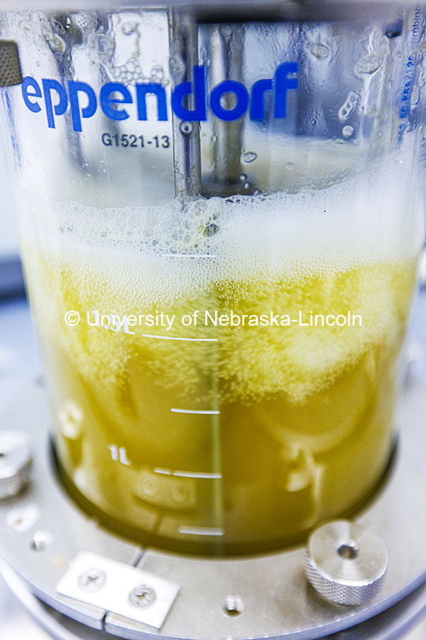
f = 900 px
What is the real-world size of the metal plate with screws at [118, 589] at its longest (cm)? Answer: roughly 3.5 centimetres
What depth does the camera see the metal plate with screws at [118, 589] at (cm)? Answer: roughly 28.9 centimetres
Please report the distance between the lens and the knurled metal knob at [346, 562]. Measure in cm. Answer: roughly 28.6 centimetres
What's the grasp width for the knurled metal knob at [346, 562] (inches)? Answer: roughly 1.0 inches
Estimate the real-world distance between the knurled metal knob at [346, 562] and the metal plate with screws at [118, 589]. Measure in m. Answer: roughly 0.073 metres
